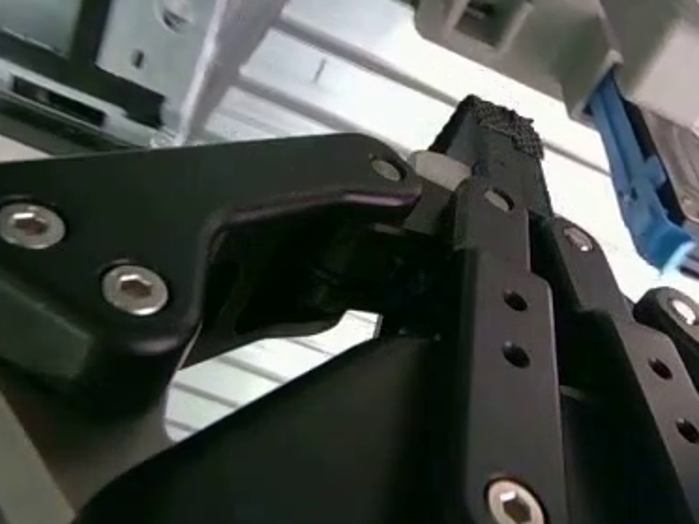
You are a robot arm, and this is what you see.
What's the camera depth reading for the spot at pixel x=415, y=463?
Answer: The spot at pixel x=415, y=463 sits about 75 mm away.
What's the camera depth reading for the spot at pixel x=478, y=317?
Answer: The spot at pixel x=478, y=317 sits about 86 mm away.
What's the camera depth reading for the spot at pixel x=32, y=339?
Answer: The spot at pixel x=32, y=339 sits about 71 mm away.
What's the camera depth reading for the spot at pixel x=282, y=36?
Answer: The spot at pixel x=282, y=36 sits about 369 mm away.
What's the camera depth reading for the spot at pixel x=624, y=457?
Answer: The spot at pixel x=624, y=457 sits about 84 mm away.
What's the camera depth reading for the spot at pixel x=351, y=253?
Answer: The spot at pixel x=351, y=253 sits about 107 mm away.
How far does the spot at pixel x=675, y=199 lie from the point of view of this shot?
Answer: Looks like 229 mm.
